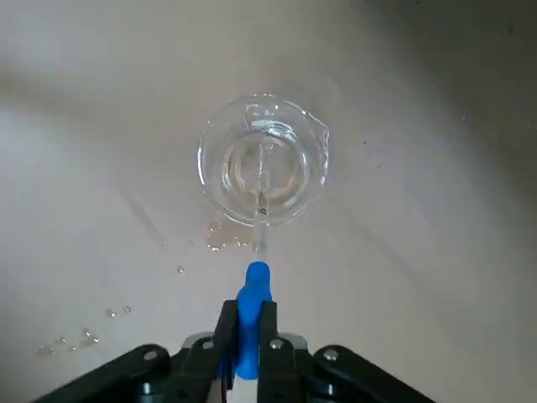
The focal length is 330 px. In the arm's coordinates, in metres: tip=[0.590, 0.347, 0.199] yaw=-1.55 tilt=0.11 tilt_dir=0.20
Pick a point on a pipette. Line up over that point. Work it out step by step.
Pipette: pixel (253, 290)
Where the gripper would land: (266, 252)
Gap right in the picture ≈ 0.001 m
Gap up in the picture ≈ 0.013 m, ignoring height (the point only appears below the landing spot because of the viewpoint)
Picture right, in the arm's axes = (cos(yaw), sin(yaw)) = (cos(-1.55), sin(-1.55)) = (0.021, -1.000)
Picture up, in the arm's axes = (-sin(yaw), cos(yaw)) = (1.000, 0.021)
Move = gap right * picture right + gap up * picture up = 0.001 * (0.021, -1.000) + 0.013 * (1.000, 0.021) = (0.013, -0.001) m
Goal = tip + move = (0.590, 0.347) + (0.013, -0.001) = (0.603, 0.346) m
Length of the move = sqrt(0.013^2 + (-0.001)^2) = 0.013 m
Lined up already (within 0.02 m)? 0.013 < 0.02, so yes
